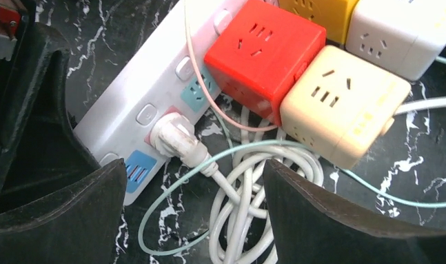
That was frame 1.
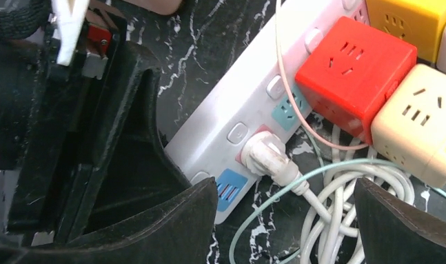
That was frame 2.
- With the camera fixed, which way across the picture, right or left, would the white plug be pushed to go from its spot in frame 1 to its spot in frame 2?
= right
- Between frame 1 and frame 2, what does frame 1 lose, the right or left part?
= left
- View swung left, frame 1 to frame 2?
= yes
